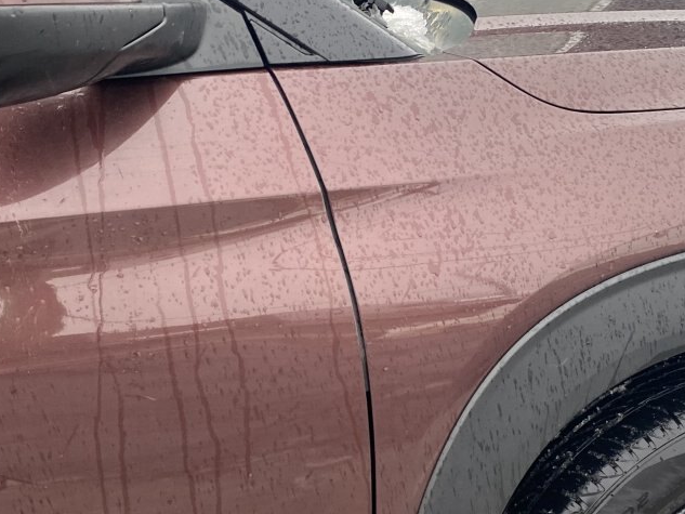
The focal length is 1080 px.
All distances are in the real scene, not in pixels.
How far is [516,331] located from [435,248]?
5.7 inches

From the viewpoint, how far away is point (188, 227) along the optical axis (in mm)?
1180

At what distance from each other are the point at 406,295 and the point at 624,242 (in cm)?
30

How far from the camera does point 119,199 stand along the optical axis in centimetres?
116

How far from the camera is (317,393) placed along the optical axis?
1.21m

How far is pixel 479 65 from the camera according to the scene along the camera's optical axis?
1.35 meters

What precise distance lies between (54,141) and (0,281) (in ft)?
0.51

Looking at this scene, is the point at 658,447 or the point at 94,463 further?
the point at 658,447

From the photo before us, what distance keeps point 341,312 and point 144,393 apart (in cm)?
23

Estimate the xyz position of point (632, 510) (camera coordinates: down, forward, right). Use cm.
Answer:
(33, 137, 38)

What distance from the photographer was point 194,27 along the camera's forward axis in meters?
1.21

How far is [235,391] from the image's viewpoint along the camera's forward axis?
118cm

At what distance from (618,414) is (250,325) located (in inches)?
21.8

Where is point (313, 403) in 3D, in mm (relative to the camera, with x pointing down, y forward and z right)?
(164, 1207, -32)

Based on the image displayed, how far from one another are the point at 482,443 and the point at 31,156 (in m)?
0.60

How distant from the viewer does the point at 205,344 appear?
1.17m

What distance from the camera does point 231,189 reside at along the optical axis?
1193 mm

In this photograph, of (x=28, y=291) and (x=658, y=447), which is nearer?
(x=28, y=291)

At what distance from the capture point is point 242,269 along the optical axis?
1.18 metres

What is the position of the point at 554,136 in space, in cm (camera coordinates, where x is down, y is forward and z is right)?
(-15, 133, 26)
